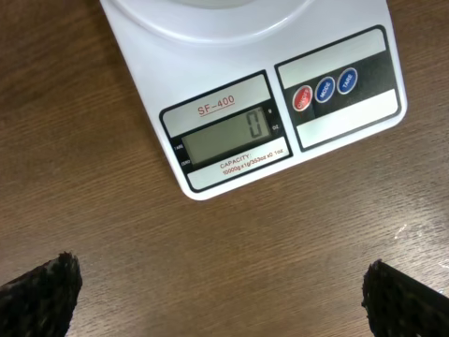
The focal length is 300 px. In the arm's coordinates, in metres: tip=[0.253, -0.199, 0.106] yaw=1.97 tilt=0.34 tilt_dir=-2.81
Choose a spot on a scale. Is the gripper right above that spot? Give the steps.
Scale: pixel (246, 94)
Where the gripper would land: (222, 198)
Offset right in the image ≈ 0.014 m
Offset up in the image ≈ 0.068 m
Image right, in the arm's axes = (cos(yaw), sin(yaw)) = (cos(1.97), sin(1.97)) = (-0.389, 0.921)
Image up, in the arm's axes = (-sin(yaw), cos(yaw)) = (-0.921, -0.389)
Move = offset right × image right + offset up × image up = 0.014 × (-0.389, 0.921) + 0.068 × (-0.921, -0.389) = (-0.068, -0.014) m
Goal = tip + move = (0.253, -0.199) + (-0.068, -0.014) = (0.185, -0.213) m
Distance to move = √((-0.068)² + (-0.014)²) = 0.069 m
Lined up (within 0.02 m)? 0.069 ≥ 0.02, so no
